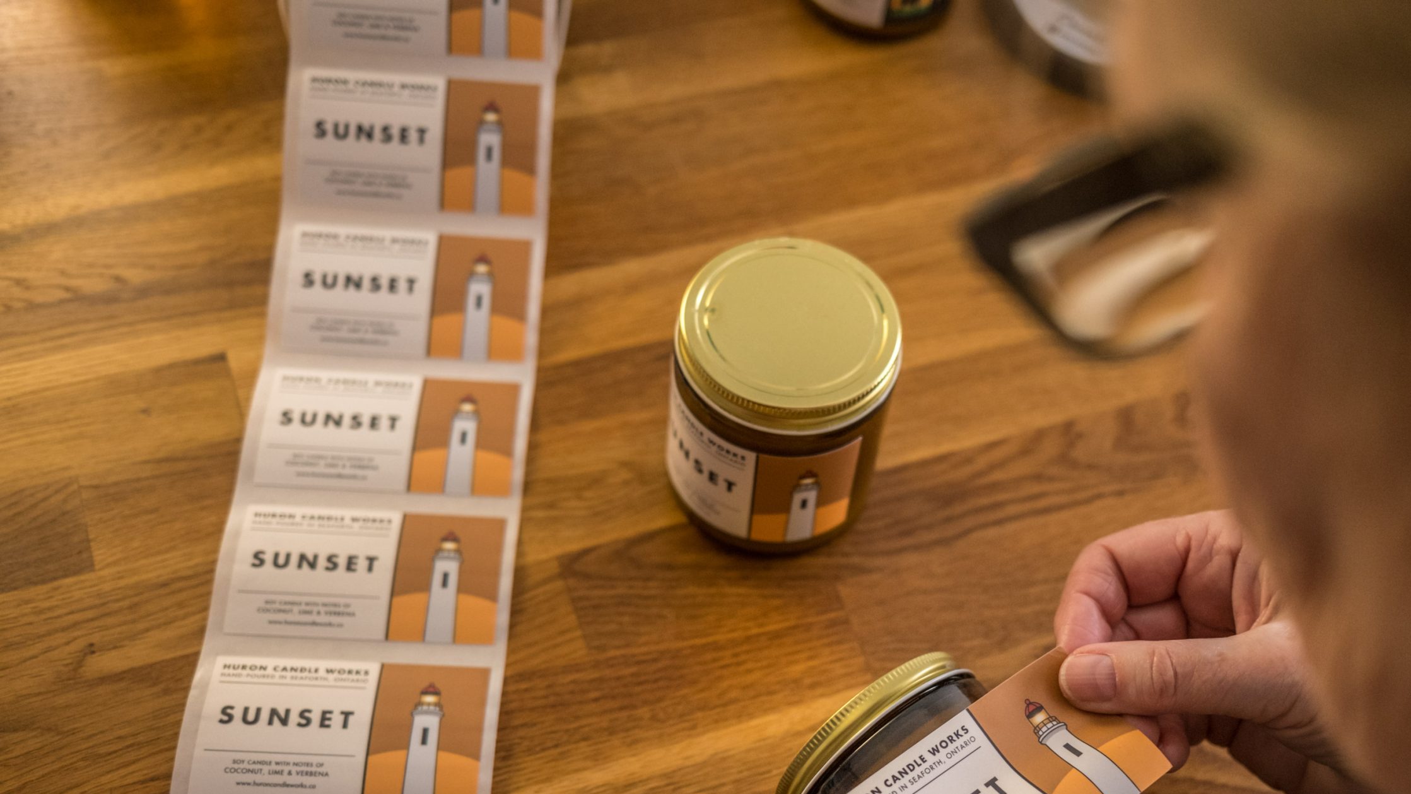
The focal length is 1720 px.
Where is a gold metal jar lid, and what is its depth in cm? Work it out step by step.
Pixel: (790, 335)
Edge pixels: (679, 319), (901, 353)
Size in pixels = √((901 - 679)² + (353 - 319)²) = 225 px
True size ≈ 6.8 cm
Depth = focal length · true size / size in pixels = 1720 · 6.8 / 225 = 52.0 cm
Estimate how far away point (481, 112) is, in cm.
63.8
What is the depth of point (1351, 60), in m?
0.29
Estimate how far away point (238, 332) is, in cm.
60.4
